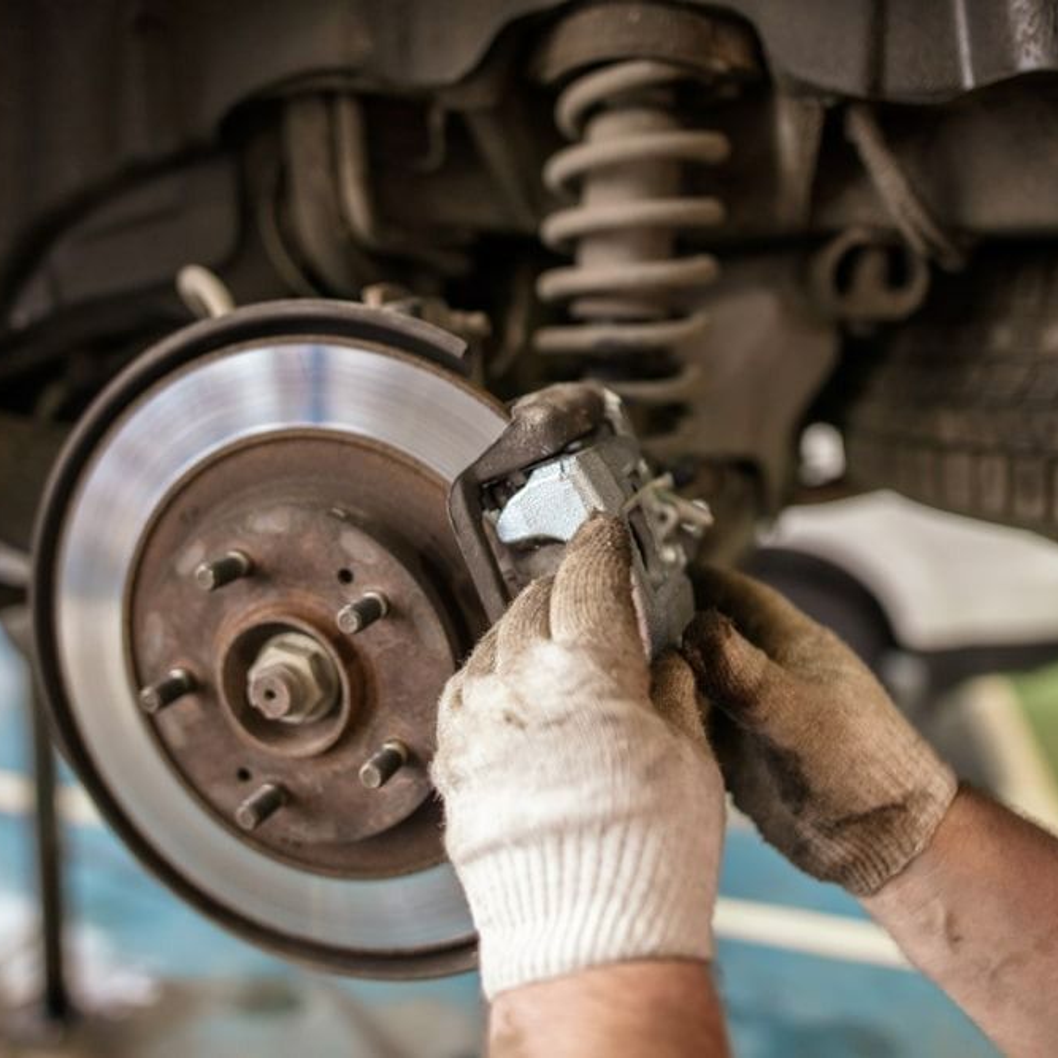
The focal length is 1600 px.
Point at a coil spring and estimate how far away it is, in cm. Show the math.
Position in the image: (628, 230)
Edge pixels: (625, 62), (632, 402)
Span in the image = sqrt((632 - 625)^2 + (402 - 62)^2) = 340 px
Physical span ≈ 17.8 cm
Distance = focal length * physical span / span in the image = 1600 * 17.8 / 340 = 83.8 cm
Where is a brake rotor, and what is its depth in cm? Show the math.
Position in the image: (272, 625)
Edge pixels: (253, 311), (295, 958)
Span in the image = sqrt((295 - 253)^2 + (958 - 311)^2) = 648 px
Physical span ≈ 31.6 cm
Distance = focal length * physical span / span in the image = 1600 * 31.6 / 648 = 78.0 cm
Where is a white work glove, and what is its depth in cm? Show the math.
Position in the image: (581, 779)
Edge pixels: (571, 541), (590, 965)
Span in the image = sqrt((590 - 571)^2 + (965 - 541)^2) = 424 px
Physical span ≈ 16.6 cm
Distance = focal length * physical span / span in the image = 1600 * 16.6 / 424 = 62.6 cm
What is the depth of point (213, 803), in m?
0.817
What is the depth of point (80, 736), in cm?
86.6
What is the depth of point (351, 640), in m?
0.743
